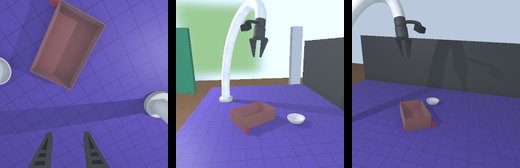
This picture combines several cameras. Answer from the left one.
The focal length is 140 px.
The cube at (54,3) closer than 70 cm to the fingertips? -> Yes
